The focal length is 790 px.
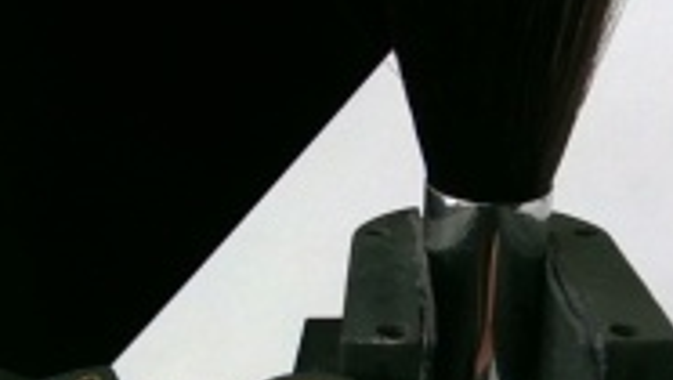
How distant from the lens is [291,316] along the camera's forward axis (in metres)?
0.427

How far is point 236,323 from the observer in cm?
45.8

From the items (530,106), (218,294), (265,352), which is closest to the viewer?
(530,106)

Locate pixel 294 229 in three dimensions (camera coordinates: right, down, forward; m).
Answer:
(-0.025, 0.026, 0.501)

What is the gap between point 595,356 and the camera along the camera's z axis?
7.1cm

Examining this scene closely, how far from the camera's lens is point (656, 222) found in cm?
30.6

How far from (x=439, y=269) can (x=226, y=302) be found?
0.414 metres

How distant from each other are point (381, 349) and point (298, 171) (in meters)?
0.496

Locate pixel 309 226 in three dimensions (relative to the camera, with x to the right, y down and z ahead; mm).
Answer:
(-16, 23, 494)

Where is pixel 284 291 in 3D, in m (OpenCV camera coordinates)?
(-0.029, 0.058, 0.453)

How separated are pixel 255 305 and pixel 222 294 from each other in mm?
41

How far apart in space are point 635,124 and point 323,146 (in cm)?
25.7

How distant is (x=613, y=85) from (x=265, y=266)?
0.231 meters

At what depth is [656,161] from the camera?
333 millimetres

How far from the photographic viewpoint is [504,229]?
8.1cm

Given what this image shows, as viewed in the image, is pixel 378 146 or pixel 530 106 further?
pixel 378 146

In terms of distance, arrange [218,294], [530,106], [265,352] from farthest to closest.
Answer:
[218,294] → [265,352] → [530,106]

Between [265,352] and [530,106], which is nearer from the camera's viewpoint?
[530,106]

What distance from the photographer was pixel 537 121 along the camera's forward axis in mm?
73

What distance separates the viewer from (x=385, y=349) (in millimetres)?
70

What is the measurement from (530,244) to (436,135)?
0.016 m

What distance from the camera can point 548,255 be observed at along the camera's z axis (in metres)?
0.087
